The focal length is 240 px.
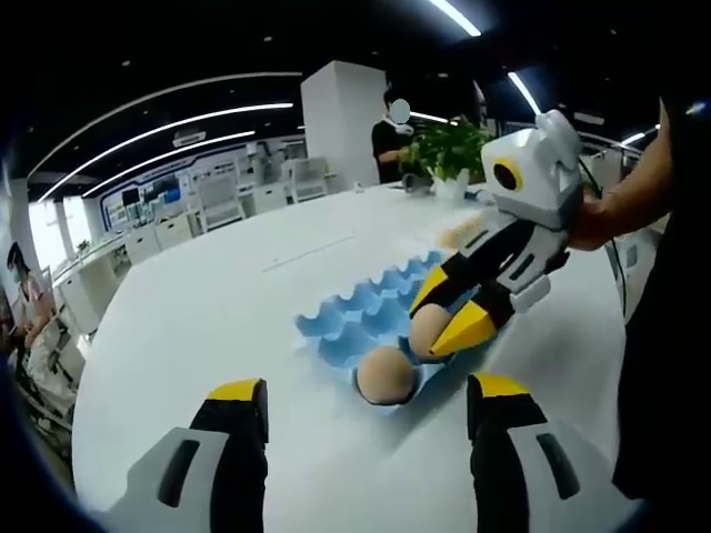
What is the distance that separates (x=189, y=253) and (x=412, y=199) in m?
0.836

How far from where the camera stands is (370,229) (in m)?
0.586

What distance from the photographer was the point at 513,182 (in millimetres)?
135

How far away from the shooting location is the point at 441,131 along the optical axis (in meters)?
0.724

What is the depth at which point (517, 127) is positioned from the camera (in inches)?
173.25

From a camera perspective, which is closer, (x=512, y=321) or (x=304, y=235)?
(x=512, y=321)

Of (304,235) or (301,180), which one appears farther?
(301,180)

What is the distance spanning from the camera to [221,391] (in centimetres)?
8.2

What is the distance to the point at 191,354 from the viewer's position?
22.6 centimetres

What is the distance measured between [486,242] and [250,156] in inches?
291.98

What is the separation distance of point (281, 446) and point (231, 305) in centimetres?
24.9

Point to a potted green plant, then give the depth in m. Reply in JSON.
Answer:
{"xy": [450, 149], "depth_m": 0.704}

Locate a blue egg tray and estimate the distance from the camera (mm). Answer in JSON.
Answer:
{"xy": [384, 309], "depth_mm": 240}

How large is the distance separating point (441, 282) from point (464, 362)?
0.084 metres

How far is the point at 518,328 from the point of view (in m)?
0.223

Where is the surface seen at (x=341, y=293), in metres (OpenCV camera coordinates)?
(-0.031, 0.033, 0.331)

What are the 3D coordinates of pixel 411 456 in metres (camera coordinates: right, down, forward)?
(0.034, 0.131, 0.125)

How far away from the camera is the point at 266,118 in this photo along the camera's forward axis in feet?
16.225

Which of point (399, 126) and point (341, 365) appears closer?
point (341, 365)

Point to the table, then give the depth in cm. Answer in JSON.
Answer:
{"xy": [211, 300], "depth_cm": 34.3}
